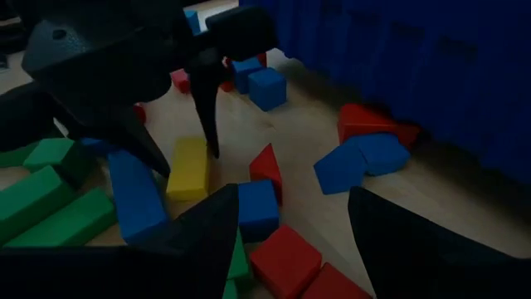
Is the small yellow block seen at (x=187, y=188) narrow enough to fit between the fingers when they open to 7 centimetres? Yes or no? yes
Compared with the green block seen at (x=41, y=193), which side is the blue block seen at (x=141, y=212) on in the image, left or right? right
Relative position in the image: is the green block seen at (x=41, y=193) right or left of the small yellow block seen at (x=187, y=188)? left
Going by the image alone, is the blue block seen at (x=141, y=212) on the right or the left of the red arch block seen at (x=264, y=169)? left
